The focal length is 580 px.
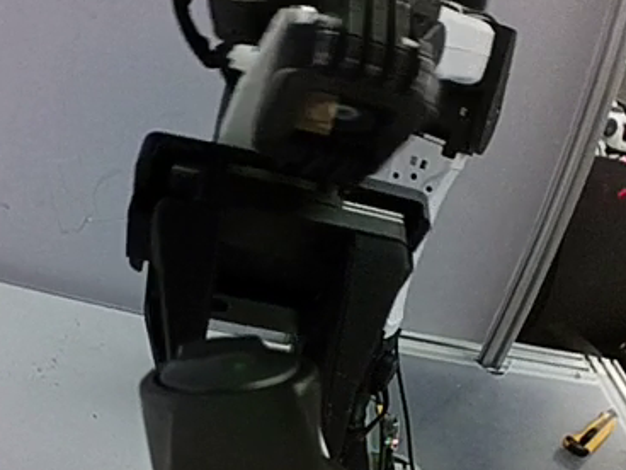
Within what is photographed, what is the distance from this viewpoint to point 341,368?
16.8cm

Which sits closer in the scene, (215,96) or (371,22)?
(371,22)

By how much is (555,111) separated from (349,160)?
2.053 feet

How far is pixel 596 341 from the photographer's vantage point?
1.449m

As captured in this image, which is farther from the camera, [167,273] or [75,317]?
[75,317]

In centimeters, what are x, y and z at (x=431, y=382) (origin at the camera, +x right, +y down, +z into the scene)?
(16.4, 20.0, 77.0)

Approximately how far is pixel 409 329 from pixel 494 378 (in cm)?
14.9

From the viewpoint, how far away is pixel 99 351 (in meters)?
0.672

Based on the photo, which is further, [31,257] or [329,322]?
[31,257]

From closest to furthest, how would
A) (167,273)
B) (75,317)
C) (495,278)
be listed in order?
(167,273)
(75,317)
(495,278)

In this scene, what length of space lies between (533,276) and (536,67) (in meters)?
0.286

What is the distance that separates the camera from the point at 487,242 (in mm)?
770

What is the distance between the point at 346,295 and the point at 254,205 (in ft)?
0.128

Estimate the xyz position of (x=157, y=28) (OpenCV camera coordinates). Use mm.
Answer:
(-181, -247, 641)

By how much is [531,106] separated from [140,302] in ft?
1.927

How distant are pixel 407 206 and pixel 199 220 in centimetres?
7.5

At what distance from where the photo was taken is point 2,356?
612 mm

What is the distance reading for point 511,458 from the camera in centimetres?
66.3

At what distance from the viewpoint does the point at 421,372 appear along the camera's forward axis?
78.9 centimetres

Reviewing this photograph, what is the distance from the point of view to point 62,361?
0.636 m

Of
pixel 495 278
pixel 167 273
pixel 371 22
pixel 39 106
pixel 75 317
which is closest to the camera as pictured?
pixel 371 22

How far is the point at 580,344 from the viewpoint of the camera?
3.477ft

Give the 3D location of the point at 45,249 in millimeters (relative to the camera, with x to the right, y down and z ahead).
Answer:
(-376, 19, 755)
